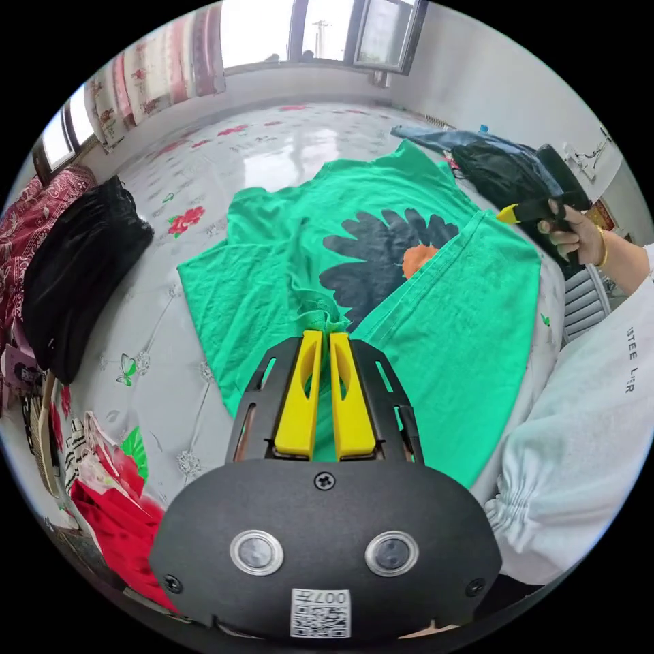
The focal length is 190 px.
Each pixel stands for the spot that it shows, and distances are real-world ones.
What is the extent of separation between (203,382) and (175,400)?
4.0 cm

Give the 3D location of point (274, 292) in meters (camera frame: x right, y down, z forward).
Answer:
(-0.054, -0.040, 0.186)

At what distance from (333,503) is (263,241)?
0.804ft

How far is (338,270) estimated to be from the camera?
203mm

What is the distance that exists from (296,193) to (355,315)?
8.47 inches

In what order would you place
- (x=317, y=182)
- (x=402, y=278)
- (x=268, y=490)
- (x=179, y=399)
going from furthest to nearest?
1. (x=317, y=182)
2. (x=402, y=278)
3. (x=179, y=399)
4. (x=268, y=490)

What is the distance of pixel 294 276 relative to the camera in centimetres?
19.2

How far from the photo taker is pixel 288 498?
4.1cm

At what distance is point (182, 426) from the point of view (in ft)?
0.462

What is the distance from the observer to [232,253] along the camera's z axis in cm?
19.8

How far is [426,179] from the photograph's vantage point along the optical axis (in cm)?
27.4

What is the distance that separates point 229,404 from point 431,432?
18.9 cm

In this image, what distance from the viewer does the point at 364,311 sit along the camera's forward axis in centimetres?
18.8

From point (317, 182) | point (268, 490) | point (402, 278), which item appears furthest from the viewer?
point (317, 182)

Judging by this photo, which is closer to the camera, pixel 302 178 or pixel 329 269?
pixel 329 269

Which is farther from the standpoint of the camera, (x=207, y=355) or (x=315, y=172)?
(x=315, y=172)

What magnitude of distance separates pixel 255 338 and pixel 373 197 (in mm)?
269

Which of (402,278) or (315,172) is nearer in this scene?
(402,278)

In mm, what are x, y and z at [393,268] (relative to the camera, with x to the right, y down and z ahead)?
(75, -75, 208)

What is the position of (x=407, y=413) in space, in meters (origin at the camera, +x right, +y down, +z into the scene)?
(0.033, 0.034, 0.072)

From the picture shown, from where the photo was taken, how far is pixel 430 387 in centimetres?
16.4

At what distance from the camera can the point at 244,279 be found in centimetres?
18.8

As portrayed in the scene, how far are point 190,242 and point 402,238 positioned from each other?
296 millimetres
